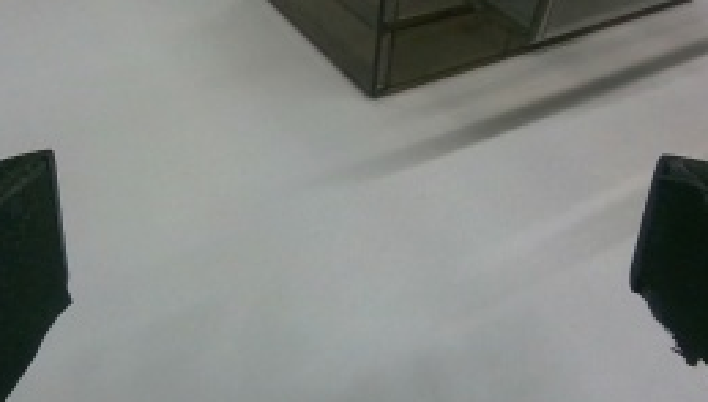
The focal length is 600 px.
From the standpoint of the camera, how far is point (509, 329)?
7.79 inches

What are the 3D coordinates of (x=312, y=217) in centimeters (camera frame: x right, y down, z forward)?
(-1.6, 0.6, 22.5)

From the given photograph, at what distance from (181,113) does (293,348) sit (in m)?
0.130

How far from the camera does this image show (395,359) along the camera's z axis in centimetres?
18.6

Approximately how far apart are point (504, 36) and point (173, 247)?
0.635 ft

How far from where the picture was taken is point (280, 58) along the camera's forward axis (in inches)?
11.83

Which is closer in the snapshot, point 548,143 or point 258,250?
point 258,250

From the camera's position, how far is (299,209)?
227 mm

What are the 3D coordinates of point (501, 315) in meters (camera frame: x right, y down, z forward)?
(0.047, 0.037, 0.201)

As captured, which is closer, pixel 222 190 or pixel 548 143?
pixel 222 190

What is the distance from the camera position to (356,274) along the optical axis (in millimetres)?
207

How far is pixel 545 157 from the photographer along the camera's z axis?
25.9 cm

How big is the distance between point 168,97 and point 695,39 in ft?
0.940

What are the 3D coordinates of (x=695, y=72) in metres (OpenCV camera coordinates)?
(0.172, -0.066, 0.315)

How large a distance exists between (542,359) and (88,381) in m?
0.136

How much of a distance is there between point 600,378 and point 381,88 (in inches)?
5.87

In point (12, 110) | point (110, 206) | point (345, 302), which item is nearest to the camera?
point (345, 302)

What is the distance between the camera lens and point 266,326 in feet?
0.624

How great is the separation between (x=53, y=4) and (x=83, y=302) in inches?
8.80

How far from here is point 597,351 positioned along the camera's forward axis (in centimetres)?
19.5

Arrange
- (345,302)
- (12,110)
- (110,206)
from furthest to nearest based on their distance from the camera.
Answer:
(12,110), (110,206), (345,302)

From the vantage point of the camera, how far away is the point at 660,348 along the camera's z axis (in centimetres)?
19.8

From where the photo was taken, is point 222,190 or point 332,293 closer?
point 332,293
